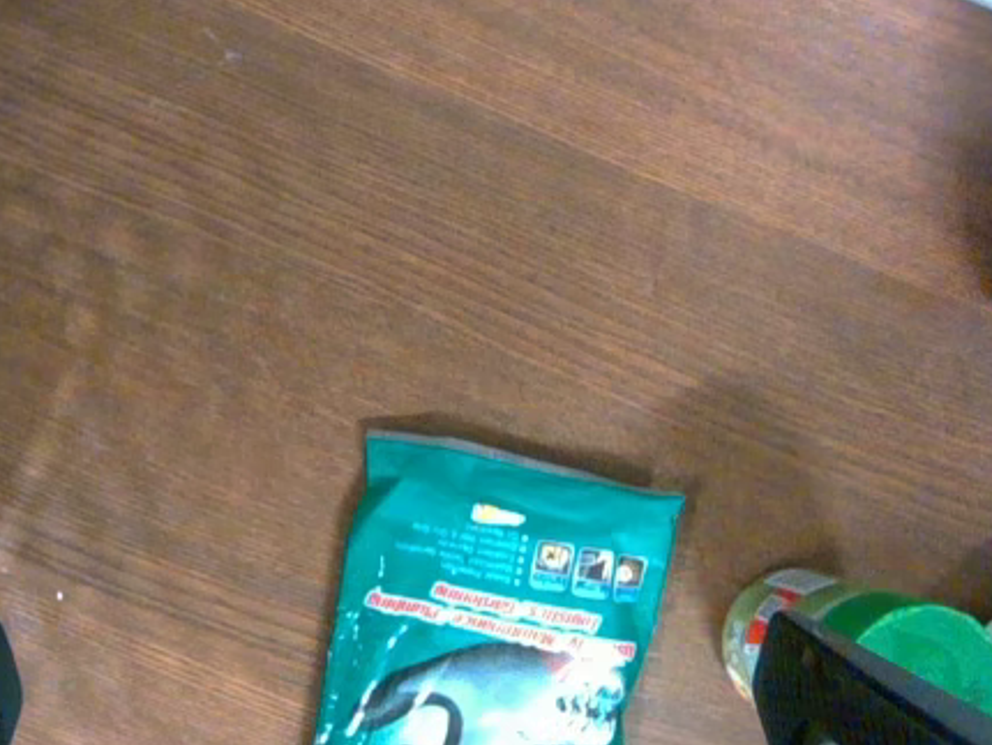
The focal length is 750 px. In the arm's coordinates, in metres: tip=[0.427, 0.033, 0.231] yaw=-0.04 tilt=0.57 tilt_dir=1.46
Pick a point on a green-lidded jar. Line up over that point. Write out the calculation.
Green-lidded jar: pixel (914, 633)
Spot straight below the gripper: (363, 532)
Error right in the image: about 0.192 m
Error up in the image: about -0.029 m
Image right, in the arm's axes = (cos(yaw), sin(yaw)) = (cos(-0.04), sin(-0.04)) = (0.999, -0.040)
Image up, in the arm's axes = (-sin(yaw), cos(yaw)) = (0.040, 0.999)
Move = error right * image right + error up * image up = 0.192 * (0.999, -0.040) + (-0.029) * (0.040, 0.999) = (0.191, -0.037) m
Target = tip + move = (0.427, 0.033) + (0.191, -0.037) = (0.618, -0.004) m
Distance to move = sqrt(0.191^2 + (-0.037)^2) = 0.195 m
Lined up already (within 0.02 m)? 0.195 >= 0.02, so no
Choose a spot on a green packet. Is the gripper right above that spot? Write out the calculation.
Green packet: pixel (510, 552)
Spot straight below the gripper: (363, 532)
Error right in the image: about 0.062 m
Error up in the image: about -0.008 m
Image right, in the arm's axes = (cos(yaw), sin(yaw)) = (cos(-0.04), sin(-0.04)) = (0.999, -0.040)
Image up, in the arm's axes = (-sin(yaw), cos(yaw)) = (0.040, 0.999)
Move = error right * image right + error up * image up = 0.062 * (0.999, -0.040) + (-0.008) * (0.040, 0.999) = (0.062, -0.010) m
Target = tip + move = (0.427, 0.033) + (0.062, -0.010) = (0.489, 0.023) m
Distance to move = sqrt(0.062^2 + (-0.010)^2) = 0.063 m
Lined up (within 0.02 m)? 0.063 >= 0.02, so no
